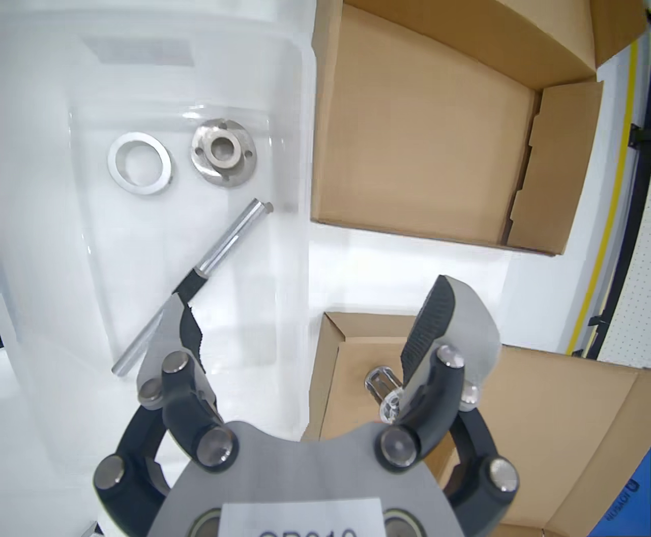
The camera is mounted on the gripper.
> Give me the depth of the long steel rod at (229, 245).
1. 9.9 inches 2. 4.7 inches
1
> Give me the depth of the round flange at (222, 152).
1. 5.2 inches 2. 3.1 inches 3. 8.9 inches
3
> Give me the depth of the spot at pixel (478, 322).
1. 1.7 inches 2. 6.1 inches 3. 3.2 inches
3
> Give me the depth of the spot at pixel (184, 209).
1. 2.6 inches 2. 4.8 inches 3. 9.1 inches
3
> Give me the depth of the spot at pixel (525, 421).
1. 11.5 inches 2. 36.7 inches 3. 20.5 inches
1
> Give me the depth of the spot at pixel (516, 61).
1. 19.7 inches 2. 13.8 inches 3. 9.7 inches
3
